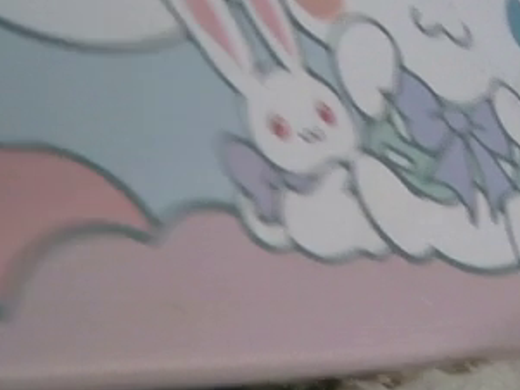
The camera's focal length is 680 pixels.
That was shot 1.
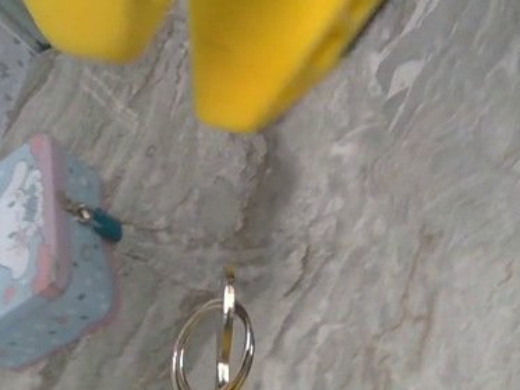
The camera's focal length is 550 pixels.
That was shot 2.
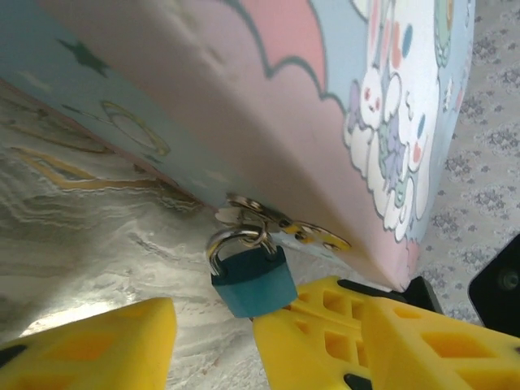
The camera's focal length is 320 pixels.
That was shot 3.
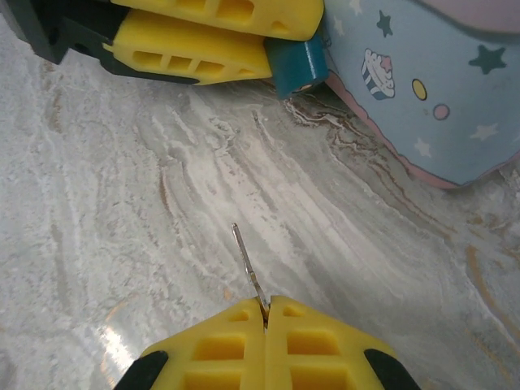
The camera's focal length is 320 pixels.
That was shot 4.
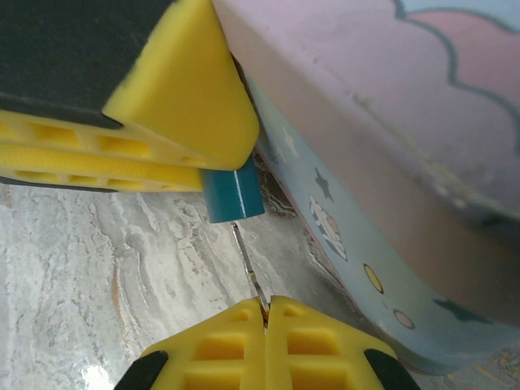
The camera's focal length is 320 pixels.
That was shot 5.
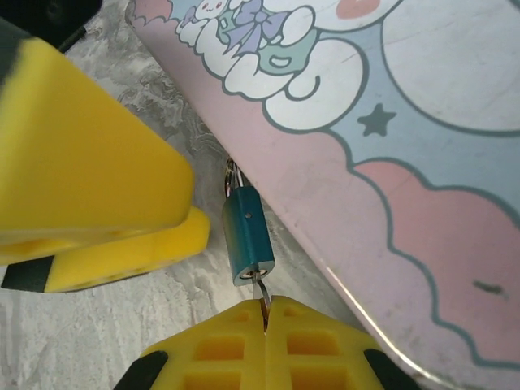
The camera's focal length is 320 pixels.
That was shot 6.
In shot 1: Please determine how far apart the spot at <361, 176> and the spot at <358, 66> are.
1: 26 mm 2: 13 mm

2

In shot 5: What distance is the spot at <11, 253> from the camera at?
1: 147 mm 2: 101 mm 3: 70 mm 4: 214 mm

1

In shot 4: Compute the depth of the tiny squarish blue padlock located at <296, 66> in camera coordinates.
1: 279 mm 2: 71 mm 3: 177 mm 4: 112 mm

4

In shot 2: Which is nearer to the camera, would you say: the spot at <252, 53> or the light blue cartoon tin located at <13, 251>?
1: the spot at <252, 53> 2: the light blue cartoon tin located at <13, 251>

1

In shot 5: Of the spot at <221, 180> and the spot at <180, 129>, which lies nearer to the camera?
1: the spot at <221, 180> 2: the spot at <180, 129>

2

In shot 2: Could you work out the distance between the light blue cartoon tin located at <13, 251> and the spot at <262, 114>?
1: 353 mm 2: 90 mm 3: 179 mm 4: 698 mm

1

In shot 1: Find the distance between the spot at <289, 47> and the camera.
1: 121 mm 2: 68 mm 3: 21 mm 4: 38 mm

2

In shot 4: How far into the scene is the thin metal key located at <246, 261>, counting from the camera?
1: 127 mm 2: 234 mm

1

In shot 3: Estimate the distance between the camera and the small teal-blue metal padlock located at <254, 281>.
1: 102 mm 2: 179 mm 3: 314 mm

1

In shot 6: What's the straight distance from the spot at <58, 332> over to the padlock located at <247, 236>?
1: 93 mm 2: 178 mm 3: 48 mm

2

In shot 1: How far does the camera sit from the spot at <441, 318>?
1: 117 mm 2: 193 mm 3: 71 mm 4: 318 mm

3

